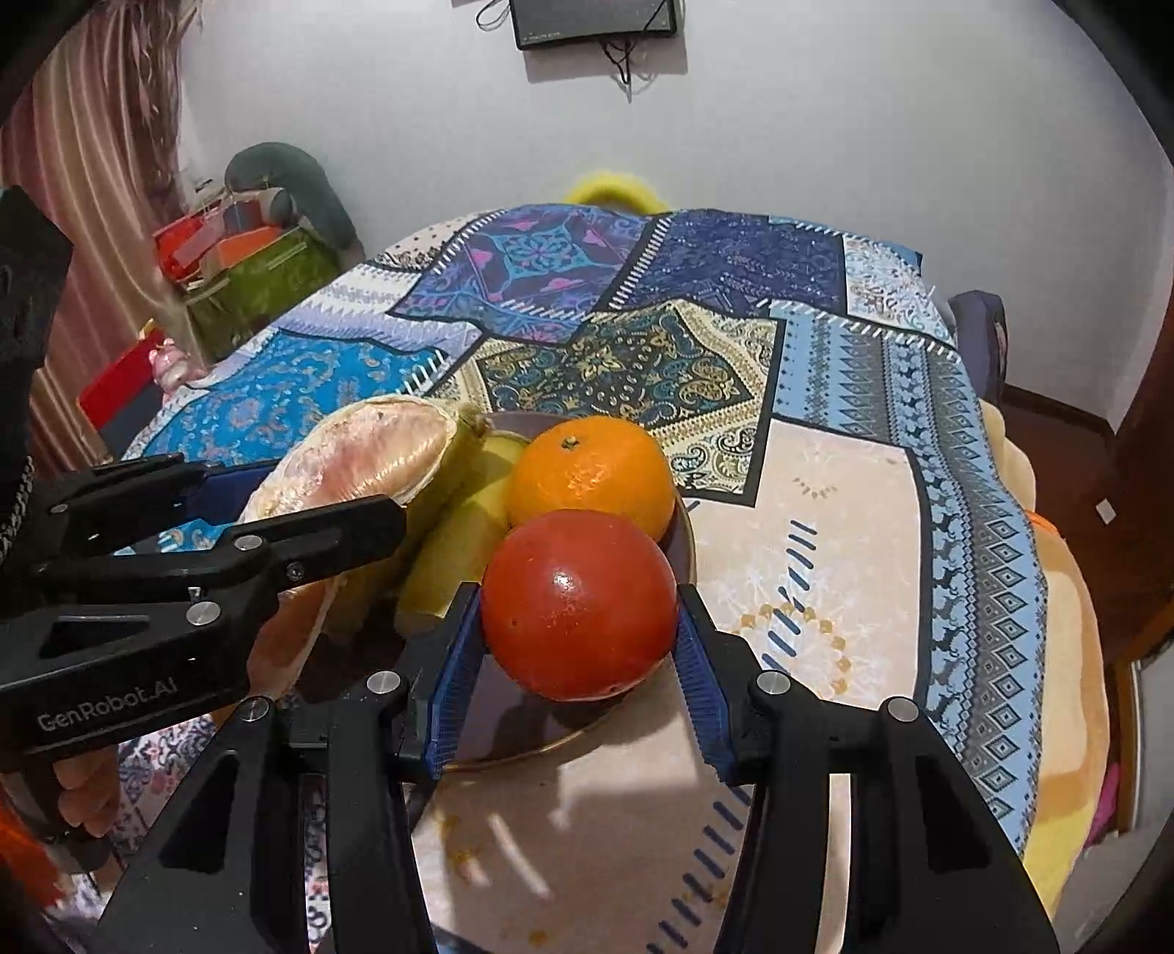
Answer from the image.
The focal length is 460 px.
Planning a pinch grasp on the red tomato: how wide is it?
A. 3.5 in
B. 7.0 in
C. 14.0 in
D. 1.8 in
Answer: D.
